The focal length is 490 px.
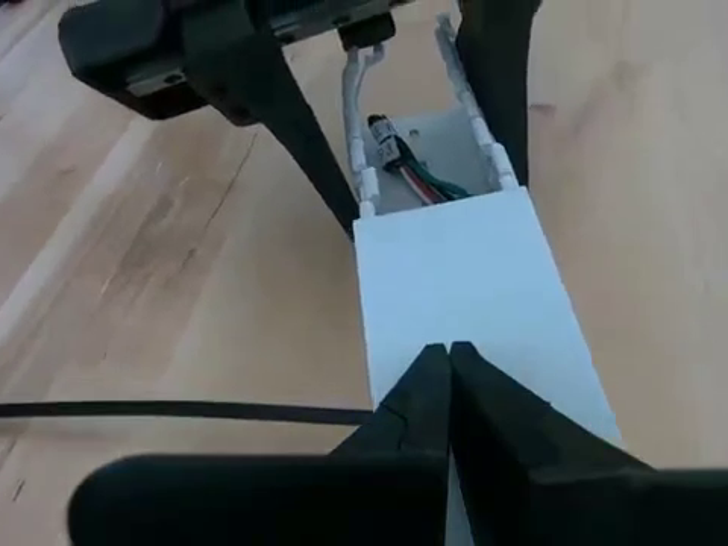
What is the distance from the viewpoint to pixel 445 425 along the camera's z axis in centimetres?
6.8

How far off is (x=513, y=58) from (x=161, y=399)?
0.524 ft

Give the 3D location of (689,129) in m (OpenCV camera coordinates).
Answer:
(0.130, -0.058, 0.187)

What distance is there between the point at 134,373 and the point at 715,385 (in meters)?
0.187

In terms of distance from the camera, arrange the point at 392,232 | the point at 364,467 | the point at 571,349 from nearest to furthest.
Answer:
the point at 364,467, the point at 571,349, the point at 392,232

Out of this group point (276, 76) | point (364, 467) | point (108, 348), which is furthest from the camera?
point (108, 348)

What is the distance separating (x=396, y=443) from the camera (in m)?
0.062

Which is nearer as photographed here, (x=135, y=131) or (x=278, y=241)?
(x=278, y=241)

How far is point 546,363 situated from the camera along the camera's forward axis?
10.0cm

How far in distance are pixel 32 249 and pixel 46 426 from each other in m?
0.084

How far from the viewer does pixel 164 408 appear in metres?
0.166

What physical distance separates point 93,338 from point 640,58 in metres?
0.256

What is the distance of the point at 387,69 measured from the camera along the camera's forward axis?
24.1 centimetres

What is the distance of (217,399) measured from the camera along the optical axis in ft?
0.537

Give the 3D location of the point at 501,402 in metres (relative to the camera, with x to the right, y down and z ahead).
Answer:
(0.021, 0.020, 0.075)

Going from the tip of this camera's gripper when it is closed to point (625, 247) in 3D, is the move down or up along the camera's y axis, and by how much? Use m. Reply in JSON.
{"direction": "up", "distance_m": 0.028}

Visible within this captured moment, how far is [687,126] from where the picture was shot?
0.615 feet

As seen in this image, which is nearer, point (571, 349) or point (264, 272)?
point (571, 349)

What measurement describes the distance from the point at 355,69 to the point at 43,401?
0.156 metres

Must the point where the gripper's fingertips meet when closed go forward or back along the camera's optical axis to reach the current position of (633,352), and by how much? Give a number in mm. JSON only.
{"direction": "forward", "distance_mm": 38}

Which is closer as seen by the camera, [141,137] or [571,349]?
[571,349]

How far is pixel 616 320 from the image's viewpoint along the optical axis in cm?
15.2

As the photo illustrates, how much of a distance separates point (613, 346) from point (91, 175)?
0.762ft

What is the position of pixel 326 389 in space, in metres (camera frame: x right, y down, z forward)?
(-0.012, 0.037, 0.159)

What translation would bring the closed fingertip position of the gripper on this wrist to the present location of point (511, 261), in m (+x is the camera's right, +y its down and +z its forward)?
(0.017, -0.022, 0.007)

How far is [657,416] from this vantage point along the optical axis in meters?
0.135

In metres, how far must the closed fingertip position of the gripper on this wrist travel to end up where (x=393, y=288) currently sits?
0.021
